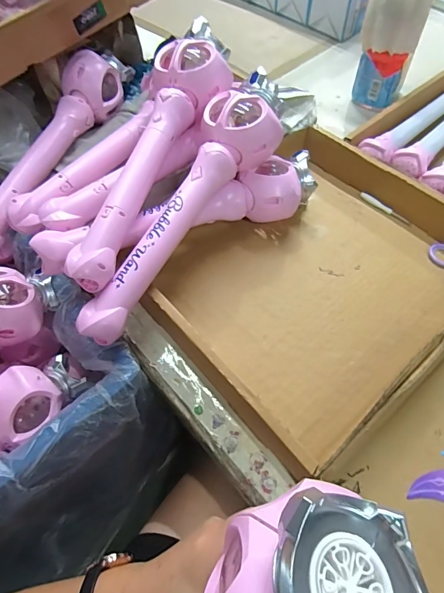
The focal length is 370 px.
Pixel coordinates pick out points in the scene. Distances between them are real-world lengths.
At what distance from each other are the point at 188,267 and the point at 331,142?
293 mm

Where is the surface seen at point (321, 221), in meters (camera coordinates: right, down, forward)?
(0.143, -0.109, 0.534)

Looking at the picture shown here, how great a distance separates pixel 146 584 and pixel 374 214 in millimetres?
503

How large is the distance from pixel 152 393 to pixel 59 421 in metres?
0.11

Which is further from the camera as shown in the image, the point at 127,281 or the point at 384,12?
the point at 384,12

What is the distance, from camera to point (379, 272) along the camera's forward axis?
19.05 inches

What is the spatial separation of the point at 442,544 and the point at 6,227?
58.8 cm

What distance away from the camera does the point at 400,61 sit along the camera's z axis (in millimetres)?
594

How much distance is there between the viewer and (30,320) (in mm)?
437

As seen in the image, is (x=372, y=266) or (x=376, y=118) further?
(x=376, y=118)

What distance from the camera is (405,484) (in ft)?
1.17

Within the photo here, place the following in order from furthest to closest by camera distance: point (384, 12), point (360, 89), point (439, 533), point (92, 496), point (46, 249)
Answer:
point (360, 89), point (384, 12), point (92, 496), point (46, 249), point (439, 533)

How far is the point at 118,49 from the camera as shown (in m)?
0.61

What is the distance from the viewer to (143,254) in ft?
1.31

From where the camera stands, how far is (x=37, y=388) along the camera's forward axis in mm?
399

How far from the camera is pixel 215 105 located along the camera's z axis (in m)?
0.45

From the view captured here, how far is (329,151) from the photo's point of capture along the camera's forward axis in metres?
0.56

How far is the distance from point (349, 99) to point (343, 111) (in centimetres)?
3.7

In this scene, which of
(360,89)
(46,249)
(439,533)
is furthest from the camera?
(360,89)

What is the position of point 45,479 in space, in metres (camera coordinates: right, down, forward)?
(-0.178, 0.184, 0.371)

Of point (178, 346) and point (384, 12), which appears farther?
point (384, 12)

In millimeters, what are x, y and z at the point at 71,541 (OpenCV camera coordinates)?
(-199, 324, 487)

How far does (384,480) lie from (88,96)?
627mm
